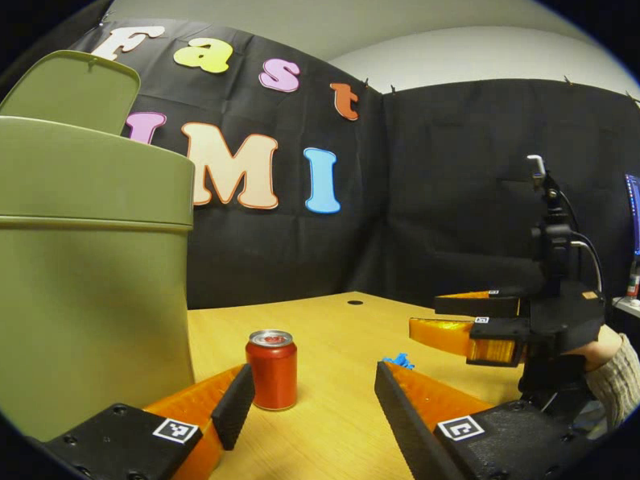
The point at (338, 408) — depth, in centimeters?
around 22.2cm
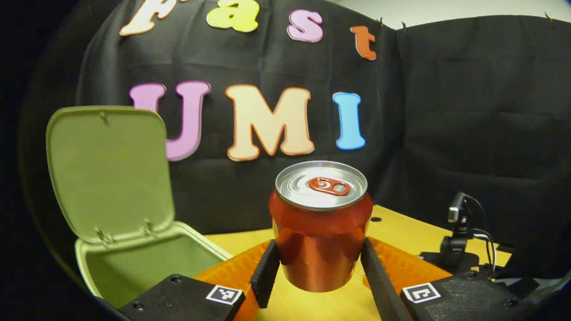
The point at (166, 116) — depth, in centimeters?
around 57.9cm
